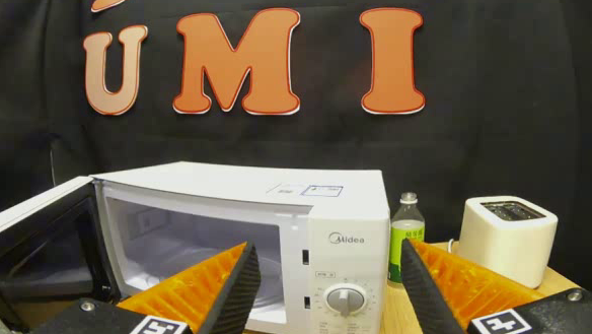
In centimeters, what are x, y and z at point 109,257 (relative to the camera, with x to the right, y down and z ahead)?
(-29.9, 18.3, 43.6)

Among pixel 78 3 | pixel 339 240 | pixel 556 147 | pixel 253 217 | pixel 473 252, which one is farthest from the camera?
pixel 78 3

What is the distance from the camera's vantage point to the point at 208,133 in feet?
2.68

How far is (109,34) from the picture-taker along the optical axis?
815 mm

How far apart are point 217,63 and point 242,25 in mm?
131

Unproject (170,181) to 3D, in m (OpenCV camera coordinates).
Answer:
(-0.185, 0.031, 0.452)

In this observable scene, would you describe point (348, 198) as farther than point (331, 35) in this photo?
No

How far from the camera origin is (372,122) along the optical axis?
73.7 cm

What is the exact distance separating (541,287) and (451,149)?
0.44 metres

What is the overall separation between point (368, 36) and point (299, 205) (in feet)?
1.86

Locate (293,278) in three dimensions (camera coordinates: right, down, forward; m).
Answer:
(-0.006, 0.150, 0.356)

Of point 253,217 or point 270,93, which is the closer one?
point 253,217

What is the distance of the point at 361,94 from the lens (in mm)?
730

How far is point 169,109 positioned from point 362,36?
559mm

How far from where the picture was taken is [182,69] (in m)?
0.80

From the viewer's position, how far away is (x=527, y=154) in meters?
0.67

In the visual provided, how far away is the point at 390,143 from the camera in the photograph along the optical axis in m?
0.74

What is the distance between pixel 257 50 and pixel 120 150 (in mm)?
546

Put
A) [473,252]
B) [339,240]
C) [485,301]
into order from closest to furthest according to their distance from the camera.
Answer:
[485,301] → [339,240] → [473,252]

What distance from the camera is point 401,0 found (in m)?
0.67

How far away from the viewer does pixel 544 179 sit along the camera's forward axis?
666 mm

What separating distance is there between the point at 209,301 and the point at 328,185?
345mm

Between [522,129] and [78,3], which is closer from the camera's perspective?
[522,129]
